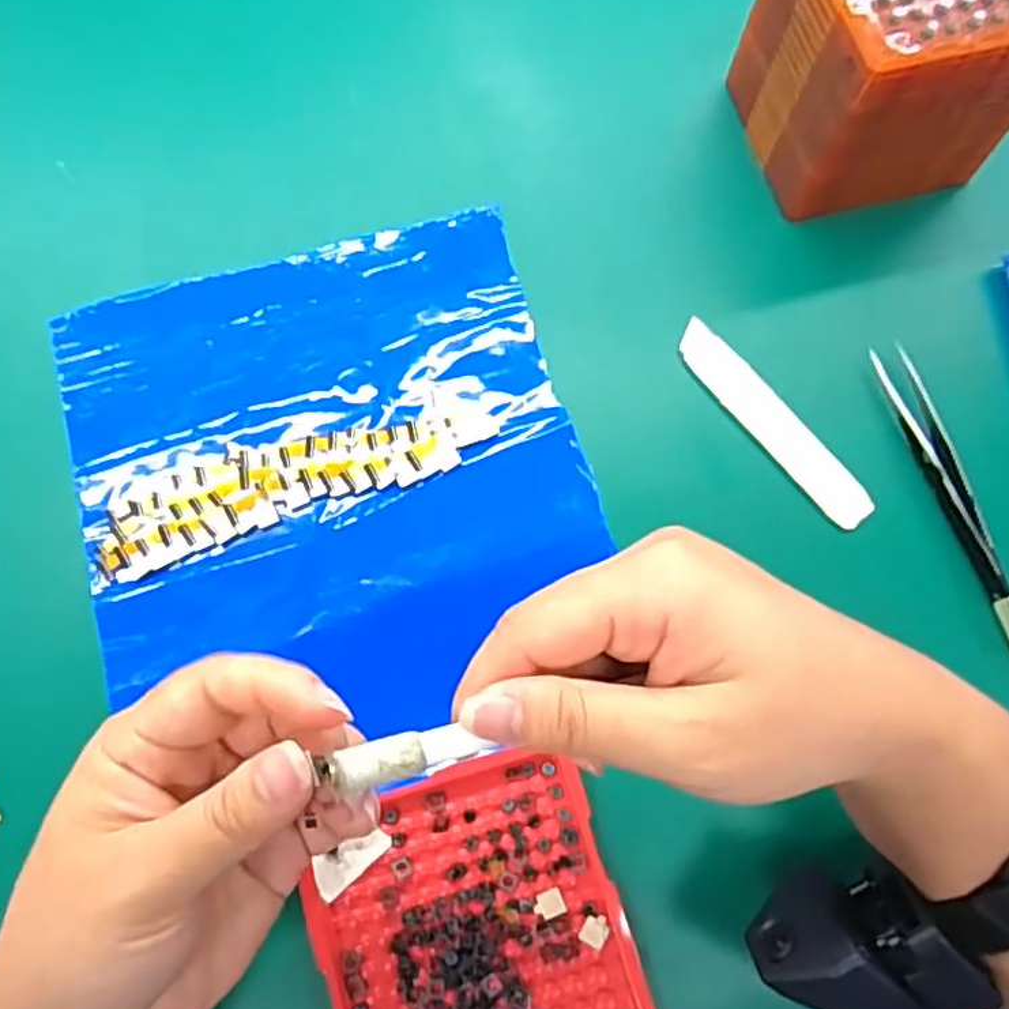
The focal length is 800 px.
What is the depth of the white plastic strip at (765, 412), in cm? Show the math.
Endpoints: (684, 331), (864, 521)
Physical size ≈ 10.5 cm
Apparent size = √((864 - 684)² + (521 - 331)²) = 262 px
Depth = focal length · physical size / apparent size = 800 · 10.5 / 262 = 32.1 cm
